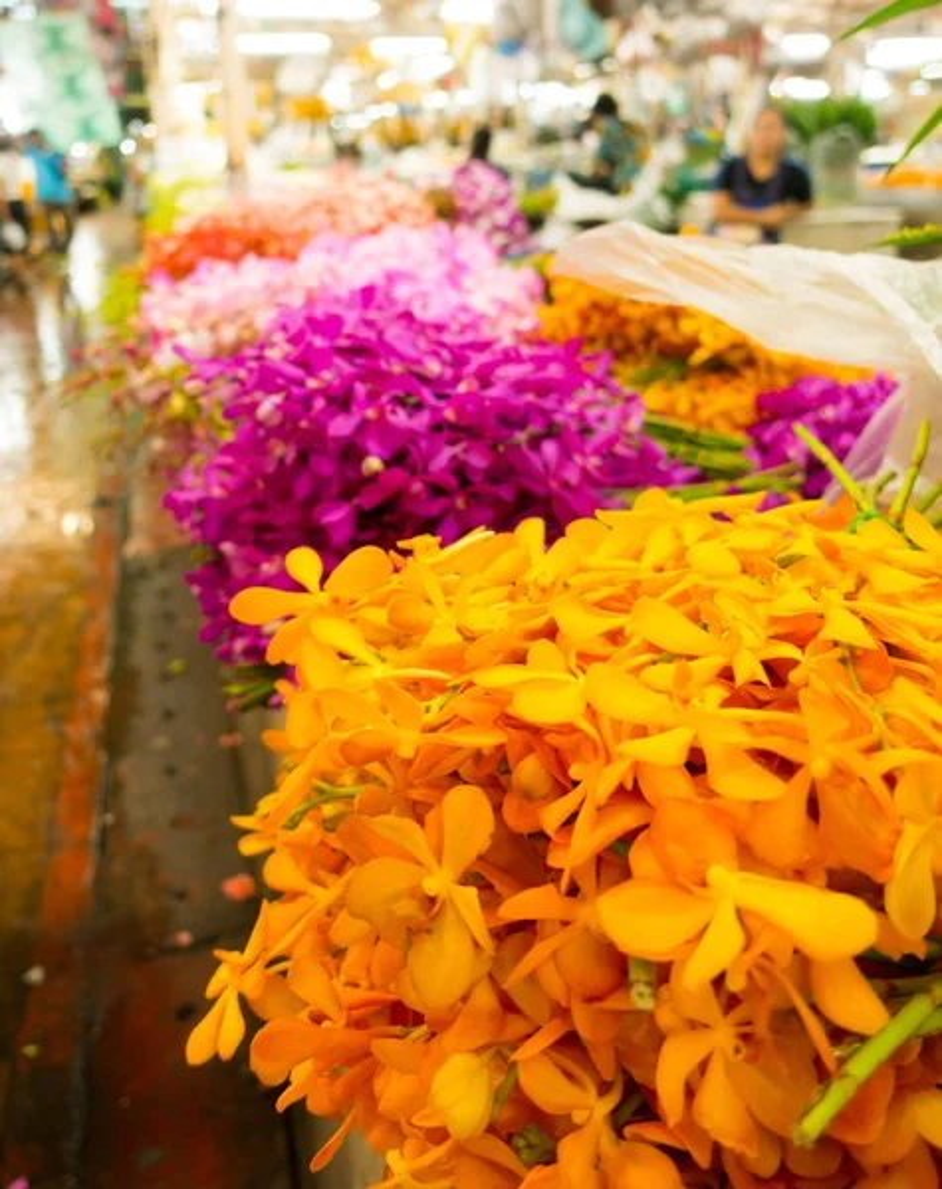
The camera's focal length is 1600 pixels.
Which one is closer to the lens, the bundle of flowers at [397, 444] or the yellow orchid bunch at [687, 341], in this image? The bundle of flowers, by the look of it.
